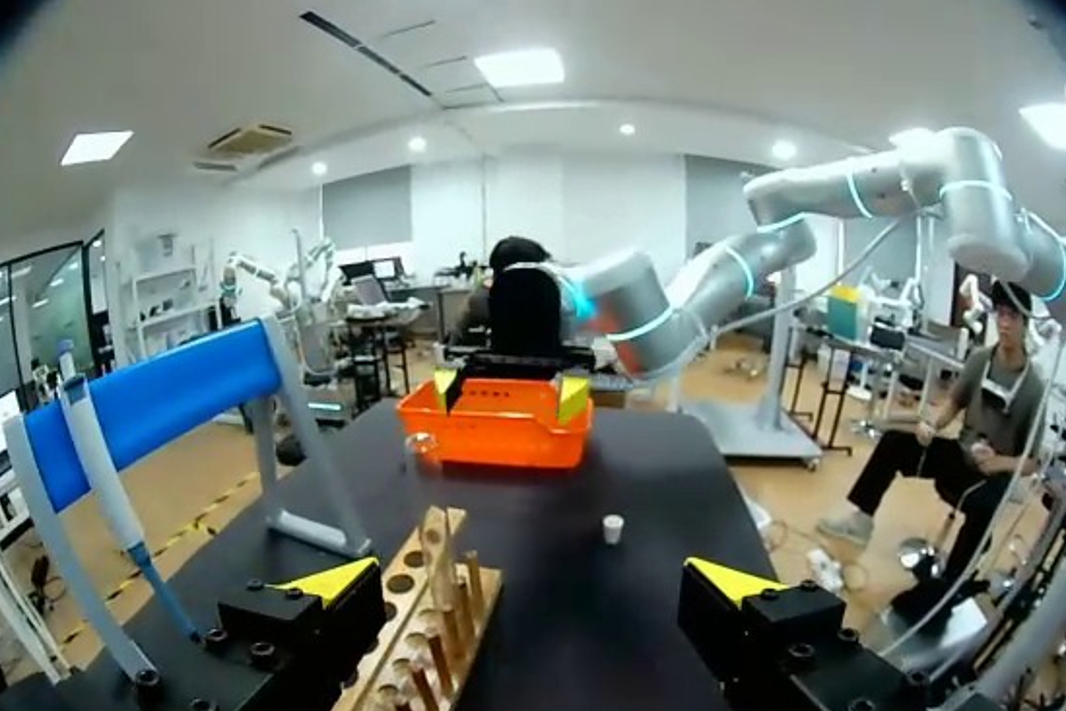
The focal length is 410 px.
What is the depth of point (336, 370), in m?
2.817
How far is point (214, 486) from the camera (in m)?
1.886
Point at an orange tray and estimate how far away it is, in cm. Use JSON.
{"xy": [501, 422], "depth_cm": 57.7}
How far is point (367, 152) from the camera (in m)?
3.925
